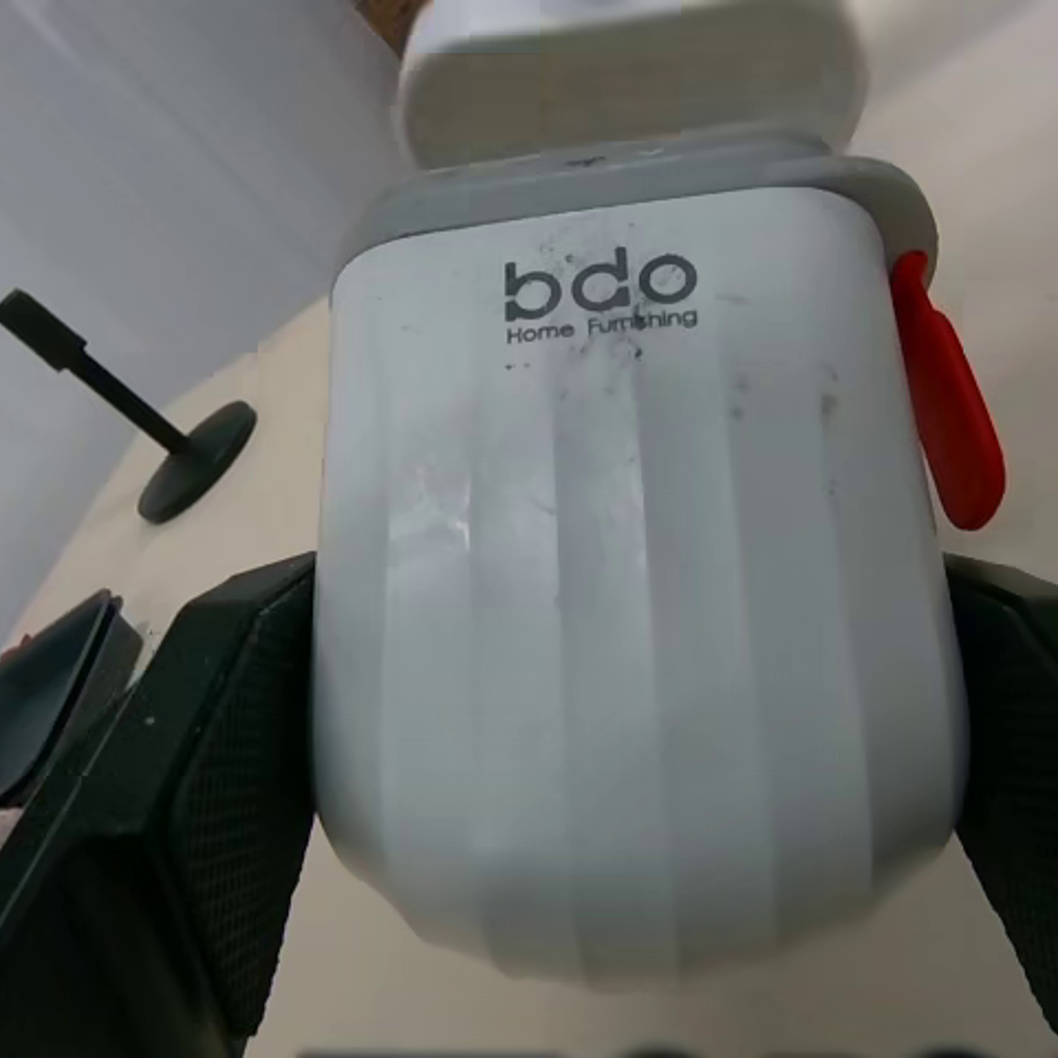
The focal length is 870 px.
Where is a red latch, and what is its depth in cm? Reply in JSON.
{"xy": [937, 417], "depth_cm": 9.8}
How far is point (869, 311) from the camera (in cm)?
8.1
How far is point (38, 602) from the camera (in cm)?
56.9
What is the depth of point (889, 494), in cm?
7.4
